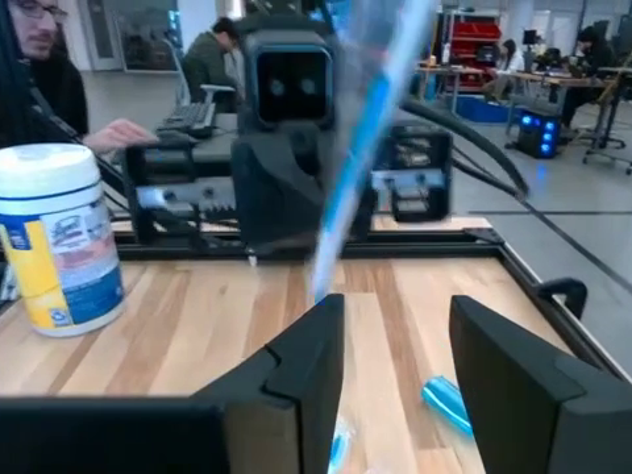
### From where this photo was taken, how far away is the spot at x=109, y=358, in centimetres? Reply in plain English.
I'd estimate 51 cm.

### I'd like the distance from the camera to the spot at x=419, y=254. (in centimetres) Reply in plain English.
Its depth is about 73 cm.

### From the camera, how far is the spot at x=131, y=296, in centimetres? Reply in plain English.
Looks like 62 cm.

